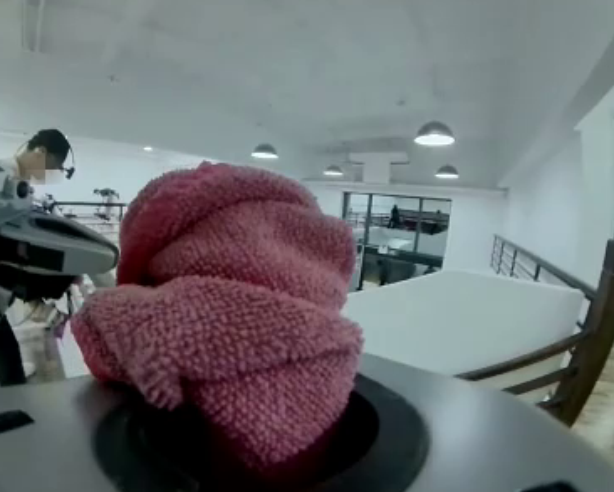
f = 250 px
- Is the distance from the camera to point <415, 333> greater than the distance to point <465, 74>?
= No.
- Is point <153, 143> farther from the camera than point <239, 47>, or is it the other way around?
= point <153, 143>
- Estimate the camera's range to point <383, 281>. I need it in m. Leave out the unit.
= 8.76
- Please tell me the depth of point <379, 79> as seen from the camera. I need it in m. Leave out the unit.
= 3.76
